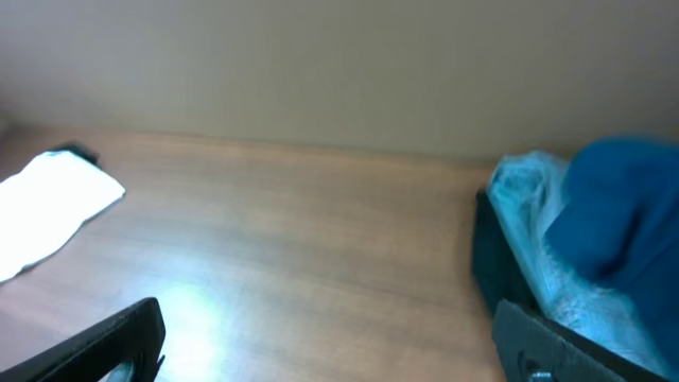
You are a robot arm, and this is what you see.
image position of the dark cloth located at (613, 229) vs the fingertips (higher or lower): higher
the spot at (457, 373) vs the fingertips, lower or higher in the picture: lower
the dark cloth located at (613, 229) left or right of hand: right
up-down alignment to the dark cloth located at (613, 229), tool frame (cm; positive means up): -8.9
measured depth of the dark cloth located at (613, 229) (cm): 30.7
